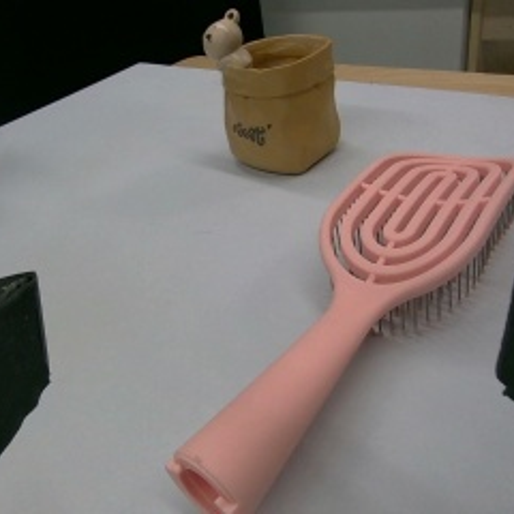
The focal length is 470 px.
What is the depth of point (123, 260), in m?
0.294
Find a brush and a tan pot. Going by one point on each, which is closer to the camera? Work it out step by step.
Brush: at (420, 217), depth ≈ 20.9 cm
Tan pot: at (281, 101), depth ≈ 29.8 cm
Compare the depths: 20.9 < 29.8
Closer to the camera: brush
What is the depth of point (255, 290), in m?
0.244
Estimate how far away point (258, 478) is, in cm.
14.0
